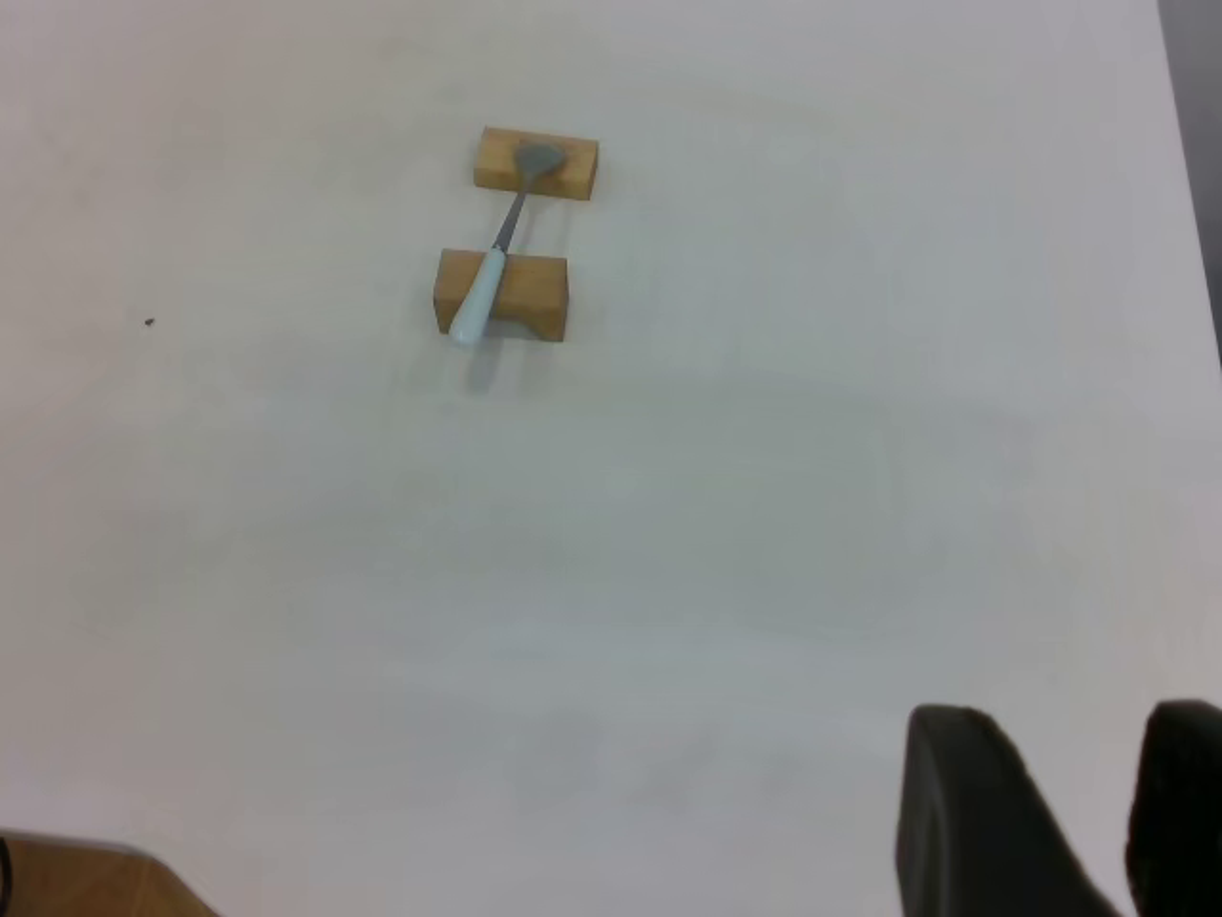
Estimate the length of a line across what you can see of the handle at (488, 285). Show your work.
Physical span ~ 4.6 cm
Endpoints: (459, 344), (504, 254)
Span in the image = sqrt((504 - 459)**2 + (344 - 254)**2) = 101 px
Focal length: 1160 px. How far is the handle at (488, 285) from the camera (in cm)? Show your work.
Depth = focal length * physical span / span in the image = 1160 * 4.6 / 101 = 52.8 cm
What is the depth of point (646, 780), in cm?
45.3
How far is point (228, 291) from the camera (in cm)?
55.3
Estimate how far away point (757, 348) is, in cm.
54.8
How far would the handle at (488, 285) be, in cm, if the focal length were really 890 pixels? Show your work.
Depth = focal length * physical span / span in the image = 890 * 4.6 / 101 = 40.5 cm
